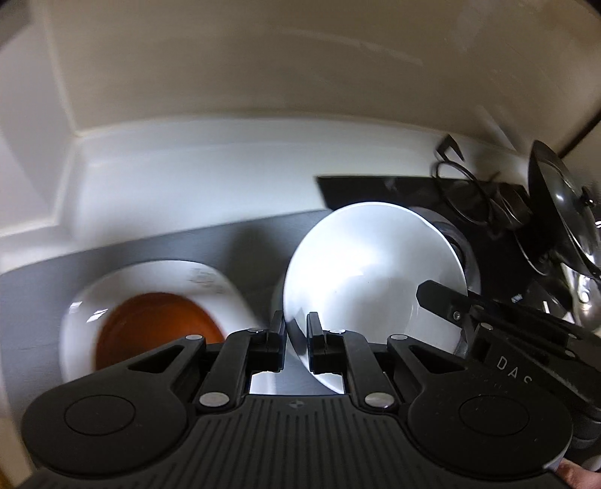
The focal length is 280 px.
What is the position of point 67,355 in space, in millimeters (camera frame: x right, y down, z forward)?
(-224, 99, 192)

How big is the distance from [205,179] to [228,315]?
0.197m

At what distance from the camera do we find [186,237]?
1.020ft

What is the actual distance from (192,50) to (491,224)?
0.610 meters

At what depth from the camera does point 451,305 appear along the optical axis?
0.148 metres

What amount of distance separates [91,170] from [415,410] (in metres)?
0.454

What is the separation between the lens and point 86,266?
258 mm

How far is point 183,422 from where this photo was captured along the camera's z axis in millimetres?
51

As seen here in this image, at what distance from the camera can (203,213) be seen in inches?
13.38

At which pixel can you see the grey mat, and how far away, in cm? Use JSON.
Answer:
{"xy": [158, 248], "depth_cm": 29.5}

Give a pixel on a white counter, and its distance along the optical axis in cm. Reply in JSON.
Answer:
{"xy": [188, 181], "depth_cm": 35.5}

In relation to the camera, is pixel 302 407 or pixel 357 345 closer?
pixel 302 407

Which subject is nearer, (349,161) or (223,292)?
(223,292)

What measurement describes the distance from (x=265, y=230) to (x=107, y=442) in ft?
1.026

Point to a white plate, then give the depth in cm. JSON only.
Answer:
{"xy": [210, 286], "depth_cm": 26.7}

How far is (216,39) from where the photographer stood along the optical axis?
24.9cm

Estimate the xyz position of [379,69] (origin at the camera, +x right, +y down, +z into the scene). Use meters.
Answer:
(0.120, -0.275, 0.345)

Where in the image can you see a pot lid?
(560,203)

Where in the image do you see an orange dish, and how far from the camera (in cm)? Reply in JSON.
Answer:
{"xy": [158, 331], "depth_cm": 25.0}

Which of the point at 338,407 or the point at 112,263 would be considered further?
the point at 112,263

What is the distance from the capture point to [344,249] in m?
0.163

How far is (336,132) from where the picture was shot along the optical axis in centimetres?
44.0
